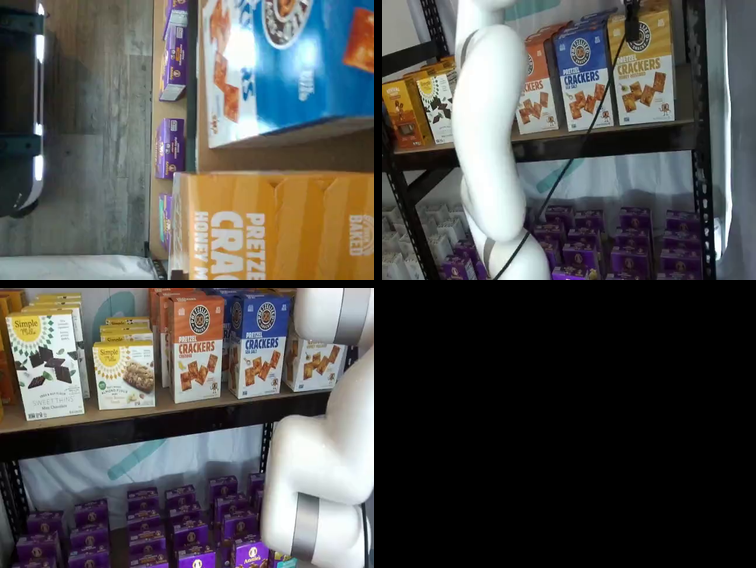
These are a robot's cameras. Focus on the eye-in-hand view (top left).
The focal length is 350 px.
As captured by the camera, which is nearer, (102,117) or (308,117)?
(308,117)

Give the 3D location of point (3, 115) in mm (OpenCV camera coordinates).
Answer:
(-367, -61, 689)

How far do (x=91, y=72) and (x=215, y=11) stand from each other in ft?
2.735

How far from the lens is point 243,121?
248 mm

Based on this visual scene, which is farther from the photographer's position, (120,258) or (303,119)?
(120,258)

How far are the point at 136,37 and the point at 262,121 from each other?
97.6 cm

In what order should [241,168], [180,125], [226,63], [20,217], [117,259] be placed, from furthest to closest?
1. [117,259]
2. [20,217]
3. [180,125]
4. [241,168]
5. [226,63]

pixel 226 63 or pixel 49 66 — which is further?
pixel 49 66

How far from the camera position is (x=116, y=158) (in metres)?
1.061

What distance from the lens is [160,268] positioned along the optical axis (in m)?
0.903

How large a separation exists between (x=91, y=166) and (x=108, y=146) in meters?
0.073

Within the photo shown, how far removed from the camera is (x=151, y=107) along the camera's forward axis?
42.87 inches

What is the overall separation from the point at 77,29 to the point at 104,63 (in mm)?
127

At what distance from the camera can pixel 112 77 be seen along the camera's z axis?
1082mm

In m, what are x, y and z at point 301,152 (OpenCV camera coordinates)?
(0.115, 0.007, 0.373)

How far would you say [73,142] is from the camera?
1.042m

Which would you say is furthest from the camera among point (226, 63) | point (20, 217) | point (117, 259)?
point (117, 259)

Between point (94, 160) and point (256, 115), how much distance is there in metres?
0.890

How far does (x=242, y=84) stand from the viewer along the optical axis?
24.8 cm

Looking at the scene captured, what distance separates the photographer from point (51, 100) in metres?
1.041

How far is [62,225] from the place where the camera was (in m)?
1.015

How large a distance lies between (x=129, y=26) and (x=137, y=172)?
0.455 m

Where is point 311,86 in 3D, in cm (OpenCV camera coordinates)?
(5.4, -2.7, 15.9)
